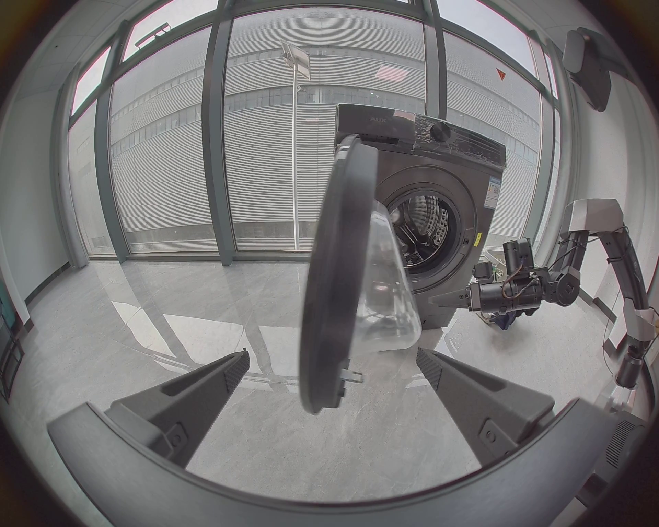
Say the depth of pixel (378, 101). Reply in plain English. The camera is 35.1 inches from pixel (378, 101).
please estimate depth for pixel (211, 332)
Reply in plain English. 28.6 inches from the camera.
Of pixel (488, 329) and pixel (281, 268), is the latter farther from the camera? Yes.
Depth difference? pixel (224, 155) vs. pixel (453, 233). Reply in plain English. That's about 19.3 inches.
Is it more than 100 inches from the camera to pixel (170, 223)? No.
